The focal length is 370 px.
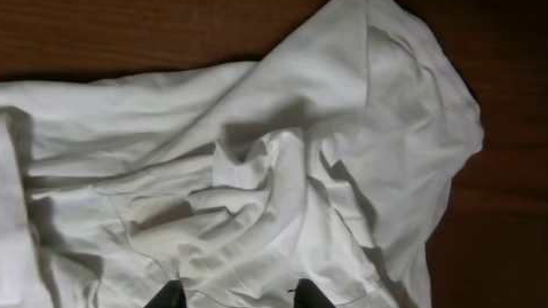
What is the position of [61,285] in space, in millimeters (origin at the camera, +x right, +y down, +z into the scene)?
(-163, 101, 265)

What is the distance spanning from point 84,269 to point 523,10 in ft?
1.140

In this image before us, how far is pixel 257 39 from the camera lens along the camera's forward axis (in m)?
0.253

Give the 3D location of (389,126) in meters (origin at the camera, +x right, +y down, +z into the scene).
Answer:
(0.074, -0.018, 0.249)

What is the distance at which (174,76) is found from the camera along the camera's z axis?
25.5 centimetres

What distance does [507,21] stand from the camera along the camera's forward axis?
253 millimetres

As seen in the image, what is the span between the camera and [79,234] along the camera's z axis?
25.9 cm

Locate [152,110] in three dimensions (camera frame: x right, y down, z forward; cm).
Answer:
(-8.4, -3.0, 25.2)

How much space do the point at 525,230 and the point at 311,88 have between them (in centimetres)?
18.3

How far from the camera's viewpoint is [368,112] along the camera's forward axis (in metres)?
0.250

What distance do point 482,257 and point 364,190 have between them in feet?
0.344

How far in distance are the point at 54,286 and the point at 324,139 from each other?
0.758 feet

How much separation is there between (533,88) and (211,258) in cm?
24.3

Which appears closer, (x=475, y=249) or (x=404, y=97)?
(x=404, y=97)

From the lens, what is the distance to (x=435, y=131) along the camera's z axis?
9.87 inches

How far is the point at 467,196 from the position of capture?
0.271 m

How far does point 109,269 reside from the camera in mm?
260

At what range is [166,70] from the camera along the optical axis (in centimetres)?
25.6

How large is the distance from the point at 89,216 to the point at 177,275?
0.253 ft
